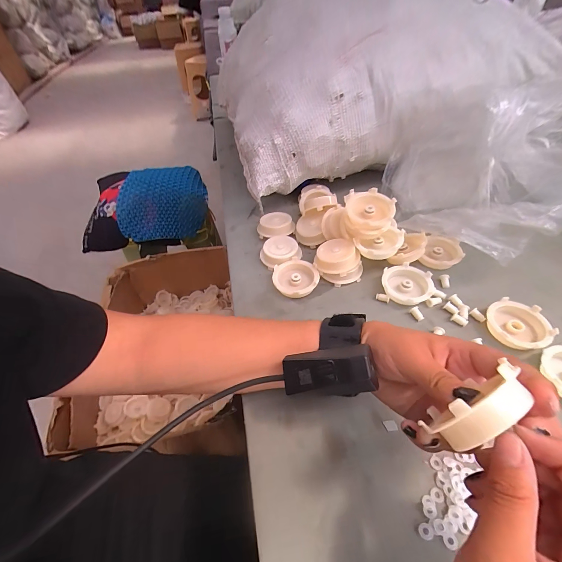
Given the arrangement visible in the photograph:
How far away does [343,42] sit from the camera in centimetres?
37.5

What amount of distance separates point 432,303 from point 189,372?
28.0cm

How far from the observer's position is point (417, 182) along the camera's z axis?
414 millimetres

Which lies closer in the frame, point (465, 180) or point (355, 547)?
point (355, 547)

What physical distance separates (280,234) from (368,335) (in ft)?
0.771

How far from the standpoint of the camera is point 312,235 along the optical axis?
0.406 metres

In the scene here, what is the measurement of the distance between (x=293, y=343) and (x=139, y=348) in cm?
13.9

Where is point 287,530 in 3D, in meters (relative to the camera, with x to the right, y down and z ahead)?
(0.005, 0.185, 0.207)

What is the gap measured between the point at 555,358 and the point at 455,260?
0.143 meters

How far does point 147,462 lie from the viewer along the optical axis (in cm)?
37.0

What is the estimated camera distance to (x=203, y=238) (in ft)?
3.539

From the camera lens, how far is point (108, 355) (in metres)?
0.235

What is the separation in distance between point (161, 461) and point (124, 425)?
0.396m

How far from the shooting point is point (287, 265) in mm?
384

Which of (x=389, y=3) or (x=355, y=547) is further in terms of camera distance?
(x=389, y=3)

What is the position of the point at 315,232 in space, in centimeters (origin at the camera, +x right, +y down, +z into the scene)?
(5.0, -6.9, 40.3)

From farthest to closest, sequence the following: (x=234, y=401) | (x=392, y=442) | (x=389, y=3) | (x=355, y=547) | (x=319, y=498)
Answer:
(x=234, y=401)
(x=389, y=3)
(x=392, y=442)
(x=319, y=498)
(x=355, y=547)

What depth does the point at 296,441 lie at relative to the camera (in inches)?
9.65

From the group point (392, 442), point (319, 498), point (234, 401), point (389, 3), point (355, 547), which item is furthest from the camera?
point (234, 401)

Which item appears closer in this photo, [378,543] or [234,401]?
[378,543]

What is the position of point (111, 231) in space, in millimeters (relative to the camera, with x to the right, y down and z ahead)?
(-574, -168, 946)

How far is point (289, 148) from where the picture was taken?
0.416m

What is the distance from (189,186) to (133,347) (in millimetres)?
885
